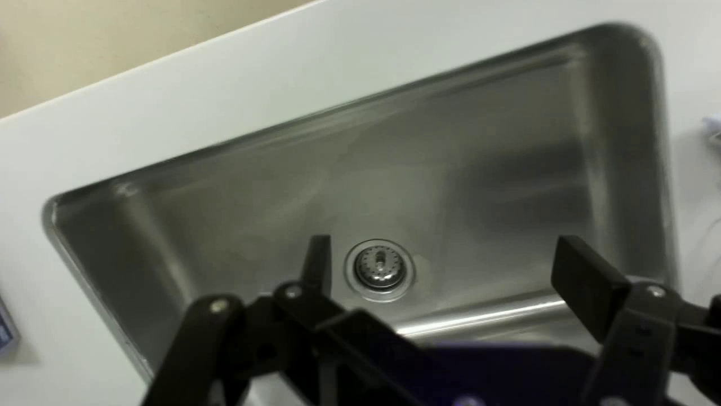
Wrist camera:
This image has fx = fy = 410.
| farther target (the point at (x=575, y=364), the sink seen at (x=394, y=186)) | the sink seen at (x=394, y=186) |
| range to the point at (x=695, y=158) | 43.0 cm |
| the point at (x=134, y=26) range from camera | 150.3 cm |
